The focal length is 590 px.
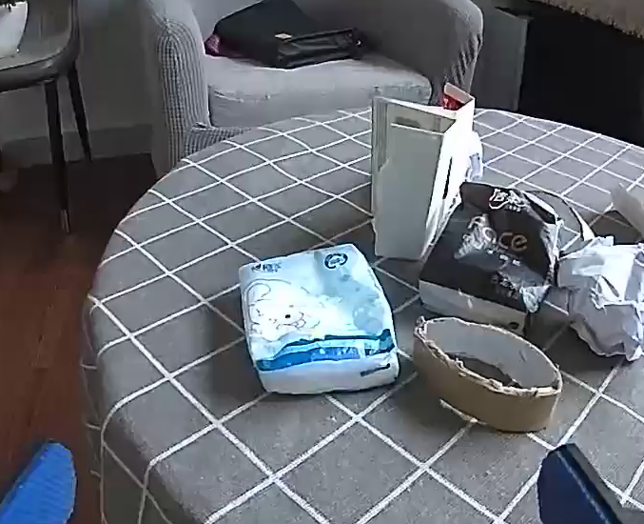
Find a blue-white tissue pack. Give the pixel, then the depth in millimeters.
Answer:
(316, 321), 230 millimeters

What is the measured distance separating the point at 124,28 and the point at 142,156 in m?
0.404

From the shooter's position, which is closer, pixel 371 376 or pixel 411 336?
pixel 371 376

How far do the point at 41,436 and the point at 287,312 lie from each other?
30.09 inches

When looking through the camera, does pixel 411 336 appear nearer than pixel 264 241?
Yes

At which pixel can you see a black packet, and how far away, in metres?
(491, 244), 0.265 metres

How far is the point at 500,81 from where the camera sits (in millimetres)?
1656

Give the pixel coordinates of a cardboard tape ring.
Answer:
(486,370)

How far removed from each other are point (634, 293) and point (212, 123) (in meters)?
0.989

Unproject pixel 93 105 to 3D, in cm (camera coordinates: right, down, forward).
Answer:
(-68.8, -48.0, 163.8)

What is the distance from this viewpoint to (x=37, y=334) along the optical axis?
102.3 cm

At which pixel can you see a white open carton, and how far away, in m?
(417, 179), 0.272 m

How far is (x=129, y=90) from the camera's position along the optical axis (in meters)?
1.636

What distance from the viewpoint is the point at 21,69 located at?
1138 millimetres

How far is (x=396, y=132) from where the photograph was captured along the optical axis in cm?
25.9

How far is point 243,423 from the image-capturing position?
8.10 inches

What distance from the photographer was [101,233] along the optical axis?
52.70 inches

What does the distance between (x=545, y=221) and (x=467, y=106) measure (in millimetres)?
73

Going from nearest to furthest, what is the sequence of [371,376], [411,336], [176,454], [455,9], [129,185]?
[176,454]
[371,376]
[411,336]
[455,9]
[129,185]

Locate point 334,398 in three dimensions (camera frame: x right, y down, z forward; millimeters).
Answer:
(5, 52, 218)

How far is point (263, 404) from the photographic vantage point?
8.43 inches
